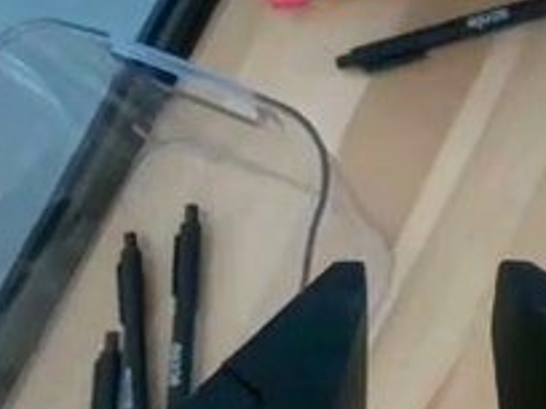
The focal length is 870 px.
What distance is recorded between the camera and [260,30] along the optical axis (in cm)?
44.1

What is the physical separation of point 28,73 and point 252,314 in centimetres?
17.7

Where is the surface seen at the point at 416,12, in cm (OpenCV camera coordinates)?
(6.9, -9.2, 40.6)

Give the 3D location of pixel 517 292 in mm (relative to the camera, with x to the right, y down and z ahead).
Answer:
(28, 10, 97)

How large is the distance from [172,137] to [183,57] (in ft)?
0.139

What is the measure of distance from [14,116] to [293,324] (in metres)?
0.398

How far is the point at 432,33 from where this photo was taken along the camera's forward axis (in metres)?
0.393

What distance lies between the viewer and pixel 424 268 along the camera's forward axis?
0.369m

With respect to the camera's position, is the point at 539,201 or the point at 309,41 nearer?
the point at 539,201

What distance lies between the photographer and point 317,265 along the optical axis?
39.1cm

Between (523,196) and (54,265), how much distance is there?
0.231m

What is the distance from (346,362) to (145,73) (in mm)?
376

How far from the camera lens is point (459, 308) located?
1.175ft

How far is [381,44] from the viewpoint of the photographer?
1.324 ft

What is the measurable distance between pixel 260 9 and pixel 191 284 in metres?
0.146

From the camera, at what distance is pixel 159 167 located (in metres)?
0.443

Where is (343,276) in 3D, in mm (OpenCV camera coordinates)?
(9, 8, 102)

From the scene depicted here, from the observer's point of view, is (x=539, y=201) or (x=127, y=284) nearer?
(x=539, y=201)

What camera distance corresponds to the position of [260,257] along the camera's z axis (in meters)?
0.404

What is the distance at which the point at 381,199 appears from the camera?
15.22 inches
